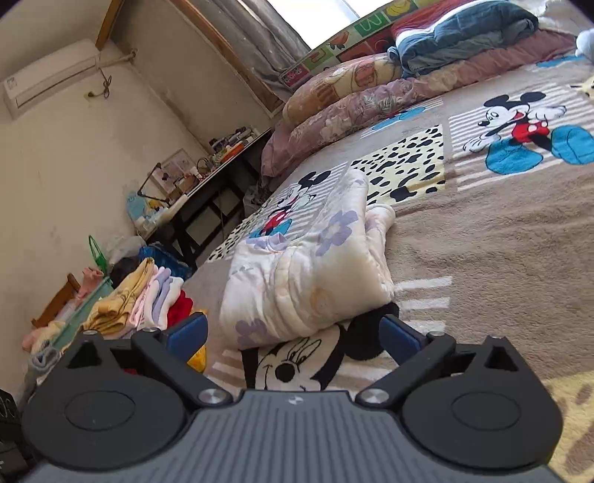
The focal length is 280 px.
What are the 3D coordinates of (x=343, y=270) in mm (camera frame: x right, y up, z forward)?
(42, -17, 235)

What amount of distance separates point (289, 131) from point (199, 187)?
513 mm

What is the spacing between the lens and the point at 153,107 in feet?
5.891

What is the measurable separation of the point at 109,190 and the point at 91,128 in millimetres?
532

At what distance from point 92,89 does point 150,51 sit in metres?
0.544

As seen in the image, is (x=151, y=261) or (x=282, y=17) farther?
(x=282, y=17)

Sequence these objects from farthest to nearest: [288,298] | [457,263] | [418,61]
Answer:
[418,61] > [288,298] > [457,263]

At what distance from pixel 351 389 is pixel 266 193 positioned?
1415mm

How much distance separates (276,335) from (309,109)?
1046 mm

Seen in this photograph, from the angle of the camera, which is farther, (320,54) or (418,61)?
(320,54)

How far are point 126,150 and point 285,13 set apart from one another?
4.527 feet

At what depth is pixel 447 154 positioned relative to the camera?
39.1cm

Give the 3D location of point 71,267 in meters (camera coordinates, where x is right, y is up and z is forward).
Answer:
(-1.331, -0.100, 1.258)

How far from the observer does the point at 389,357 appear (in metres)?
0.203

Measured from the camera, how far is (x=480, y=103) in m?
0.454

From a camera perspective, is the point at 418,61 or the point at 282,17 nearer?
the point at 418,61

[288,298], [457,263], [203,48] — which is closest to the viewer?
[457,263]

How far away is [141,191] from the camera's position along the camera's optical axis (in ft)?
5.089

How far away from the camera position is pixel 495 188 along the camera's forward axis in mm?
257

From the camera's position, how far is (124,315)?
11.66 inches

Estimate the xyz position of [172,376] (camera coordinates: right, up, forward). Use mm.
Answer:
(-32, -33, 63)

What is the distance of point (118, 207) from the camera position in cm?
151.9

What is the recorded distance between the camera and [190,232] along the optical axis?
1855mm
